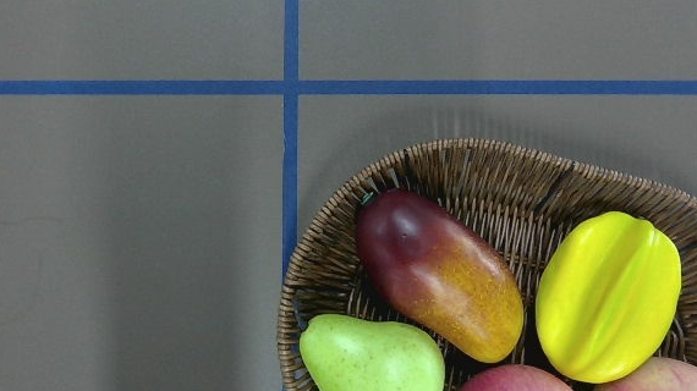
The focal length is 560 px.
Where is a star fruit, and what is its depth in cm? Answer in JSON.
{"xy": [607, 296], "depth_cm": 31.7}
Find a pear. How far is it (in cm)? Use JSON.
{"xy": [374, 380], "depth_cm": 31.1}
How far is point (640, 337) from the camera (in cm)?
31.2
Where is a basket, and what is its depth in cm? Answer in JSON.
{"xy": [476, 174], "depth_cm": 36.2}
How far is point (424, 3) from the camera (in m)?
0.395
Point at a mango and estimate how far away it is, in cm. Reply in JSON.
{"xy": [439, 270], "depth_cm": 32.2}
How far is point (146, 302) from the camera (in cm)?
38.3
